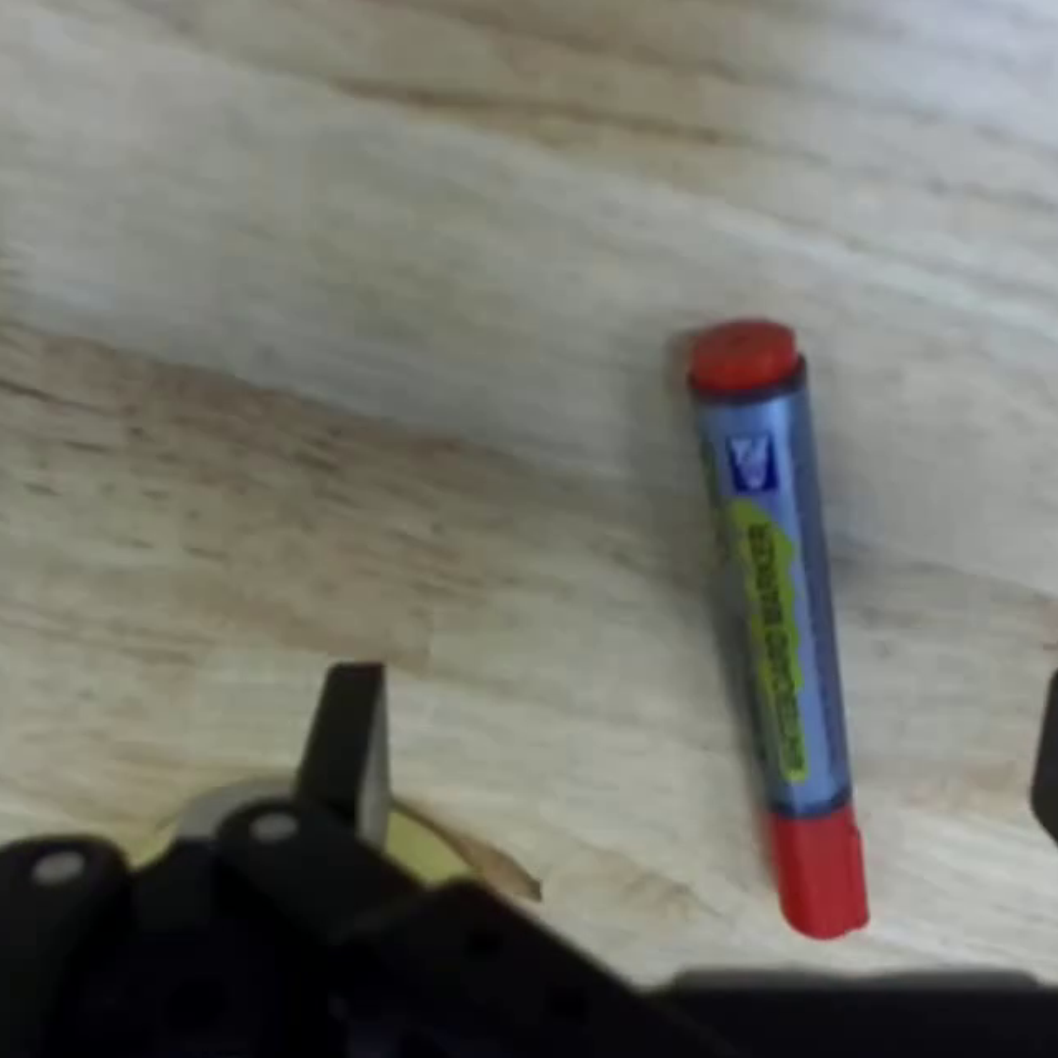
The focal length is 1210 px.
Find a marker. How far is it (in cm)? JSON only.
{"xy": [747, 376], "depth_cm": 19.9}
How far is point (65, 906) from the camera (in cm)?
10.2
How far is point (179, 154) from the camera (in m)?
0.198
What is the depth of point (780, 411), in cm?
20.0
